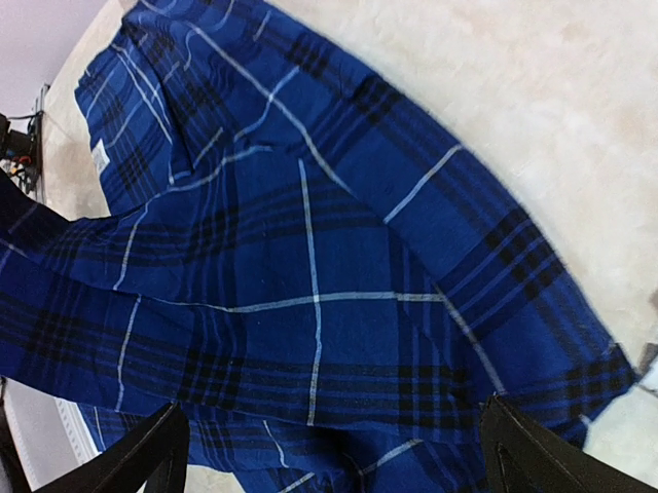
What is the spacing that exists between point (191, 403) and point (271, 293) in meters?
0.087

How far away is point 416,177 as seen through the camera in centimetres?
17.9

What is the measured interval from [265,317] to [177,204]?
0.109 m

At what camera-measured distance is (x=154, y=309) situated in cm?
20.6

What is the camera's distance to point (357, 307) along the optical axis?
0.180 meters

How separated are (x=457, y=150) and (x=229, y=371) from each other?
0.588 ft

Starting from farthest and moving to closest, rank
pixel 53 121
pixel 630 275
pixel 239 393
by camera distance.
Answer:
pixel 53 121
pixel 239 393
pixel 630 275

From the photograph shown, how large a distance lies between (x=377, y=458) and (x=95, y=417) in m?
0.310

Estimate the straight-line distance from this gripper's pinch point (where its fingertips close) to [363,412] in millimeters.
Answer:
83

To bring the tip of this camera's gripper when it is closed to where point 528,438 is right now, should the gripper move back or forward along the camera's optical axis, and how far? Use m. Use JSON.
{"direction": "back", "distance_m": 0.027}

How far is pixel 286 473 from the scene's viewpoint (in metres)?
0.193

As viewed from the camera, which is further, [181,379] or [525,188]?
[181,379]

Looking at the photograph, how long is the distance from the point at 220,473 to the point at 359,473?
13.1 centimetres

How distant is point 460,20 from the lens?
0.192m

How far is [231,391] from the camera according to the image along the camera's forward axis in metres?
0.191

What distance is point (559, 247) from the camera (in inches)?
6.16

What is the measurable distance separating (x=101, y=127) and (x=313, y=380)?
0.382m

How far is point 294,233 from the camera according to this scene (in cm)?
20.0

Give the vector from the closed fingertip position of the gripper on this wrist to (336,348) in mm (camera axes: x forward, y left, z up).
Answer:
(87, -2, -2)

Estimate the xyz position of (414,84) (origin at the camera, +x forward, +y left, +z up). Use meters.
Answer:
(0.201, -0.053, 0.101)

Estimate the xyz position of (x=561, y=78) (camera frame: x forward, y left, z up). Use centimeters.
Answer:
(16.1, -13.8, 10.0)

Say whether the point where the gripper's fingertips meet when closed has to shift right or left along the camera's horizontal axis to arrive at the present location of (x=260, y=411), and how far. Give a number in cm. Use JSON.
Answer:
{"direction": "left", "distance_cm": 4.1}

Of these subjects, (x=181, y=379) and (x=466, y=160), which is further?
(x=181, y=379)

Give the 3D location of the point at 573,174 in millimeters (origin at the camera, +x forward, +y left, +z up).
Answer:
(156, -131, 39)

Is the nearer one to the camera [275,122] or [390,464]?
[390,464]

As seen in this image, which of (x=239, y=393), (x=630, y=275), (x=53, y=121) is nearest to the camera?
(x=630, y=275)

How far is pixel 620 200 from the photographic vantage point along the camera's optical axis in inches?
5.62
